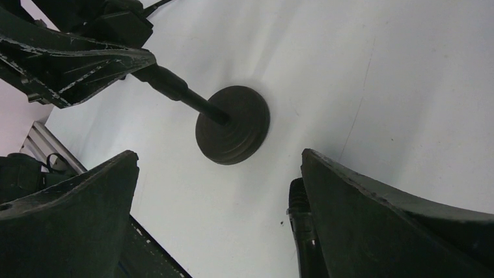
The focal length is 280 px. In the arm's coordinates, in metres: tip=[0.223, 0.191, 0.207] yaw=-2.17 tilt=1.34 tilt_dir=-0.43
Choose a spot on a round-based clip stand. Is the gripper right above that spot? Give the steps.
Round-based clip stand: pixel (230, 140)
Going straight down, the gripper lands at: (320, 198)
Offset right in the image ~ -0.101 m
Offset up in the image ~ 0.079 m
Image right, in the arm's axes = (cos(yaw), sin(yaw)) = (cos(-2.17), sin(-2.17)) = (-0.564, -0.826)
Image up, in the arm's axes = (-sin(yaw), cos(yaw)) = (0.826, -0.564)
Move = offset right * image right + offset up * image up = -0.101 * (-0.564, -0.826) + 0.079 * (0.826, -0.564) = (0.122, 0.039) m
New position = tip + move = (0.223, 0.191) + (0.122, 0.039) = (0.345, 0.230) m
Distance to move = sqrt(0.122**2 + 0.039**2) = 0.128 m
Lined up (within 0.02 m)? 0.128 >= 0.02, so no
